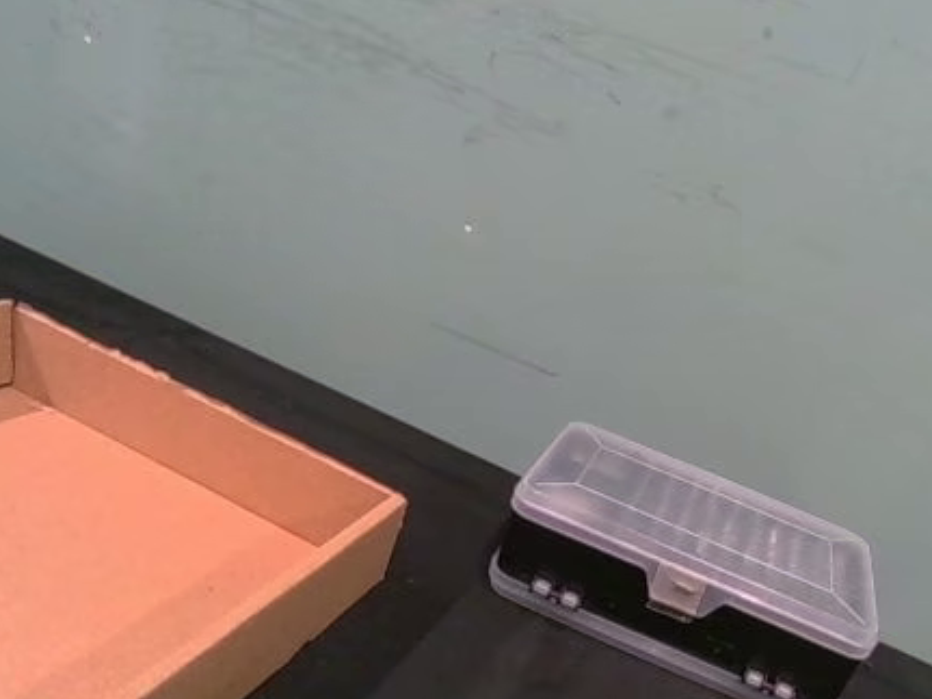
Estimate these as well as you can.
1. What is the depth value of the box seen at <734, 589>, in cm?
33 centimeters
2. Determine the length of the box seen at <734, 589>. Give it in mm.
153 millimeters
